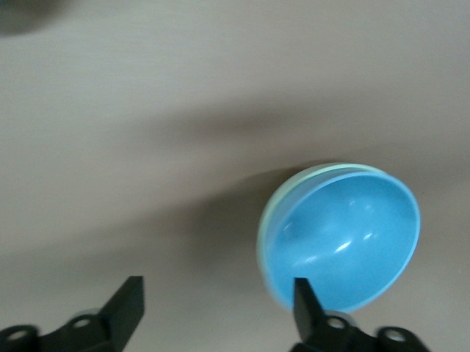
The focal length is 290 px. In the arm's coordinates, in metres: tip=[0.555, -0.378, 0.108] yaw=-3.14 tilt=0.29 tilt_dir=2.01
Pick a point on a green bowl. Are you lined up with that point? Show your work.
Green bowl: at (266, 219)
Spot straight below the gripper: (211, 206)
Error right in the image ≈ 0.044 m
Error up in the image ≈ 0.000 m
Image right, in the arm's axes = (cos(yaw), sin(yaw)) = (cos(-3.14), sin(-3.14)) = (-1.000, -0.002)
Image up, in the arm's axes = (-sin(yaw), cos(yaw)) = (0.002, -1.000)
Move = error right × image right + error up × image up = 0.044 × (-1.000, -0.002) + 0.000 × (0.002, -1.000) = (-0.044, 0.000) m
Target = tip + move = (0.555, -0.378) + (-0.044, 0.000) = (0.511, -0.378) m
Length of the move = √((-0.044)² + 0.000²) = 0.044 m
Lined up (within 0.02 m)? 0.044 ≥ 0.02, so no
